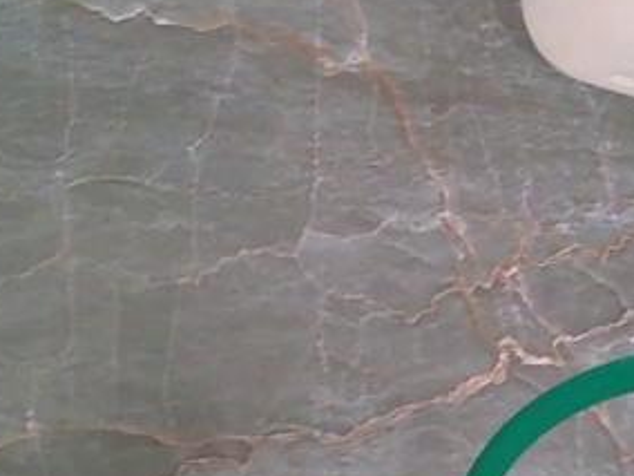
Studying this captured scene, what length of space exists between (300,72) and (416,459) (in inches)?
3.09

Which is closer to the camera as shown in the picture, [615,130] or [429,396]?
[429,396]

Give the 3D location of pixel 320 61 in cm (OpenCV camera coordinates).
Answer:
(0.1, -3.4, 17.9)

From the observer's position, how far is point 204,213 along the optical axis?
0.550 feet

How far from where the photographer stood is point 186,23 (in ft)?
0.58

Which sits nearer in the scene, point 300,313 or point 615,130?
point 300,313

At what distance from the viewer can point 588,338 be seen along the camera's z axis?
17.6 centimetres

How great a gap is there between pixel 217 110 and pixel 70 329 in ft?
0.16

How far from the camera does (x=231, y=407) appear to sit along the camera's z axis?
0.16 m

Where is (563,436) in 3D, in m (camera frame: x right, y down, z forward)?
(0.050, 0.040, 0.170)

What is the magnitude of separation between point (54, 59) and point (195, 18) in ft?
0.09

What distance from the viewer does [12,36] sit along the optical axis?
6.64 inches

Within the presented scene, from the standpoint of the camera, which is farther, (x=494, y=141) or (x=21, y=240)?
(x=494, y=141)

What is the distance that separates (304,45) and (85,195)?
0.169 ft

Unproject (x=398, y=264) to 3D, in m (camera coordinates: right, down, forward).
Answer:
(0.016, 0.005, 0.172)

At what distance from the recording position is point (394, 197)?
17.5 centimetres

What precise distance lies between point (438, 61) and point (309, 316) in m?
0.06

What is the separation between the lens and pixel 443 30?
186 mm

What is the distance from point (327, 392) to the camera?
0.16 metres

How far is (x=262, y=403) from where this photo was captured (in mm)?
161

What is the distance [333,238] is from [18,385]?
0.203 feet
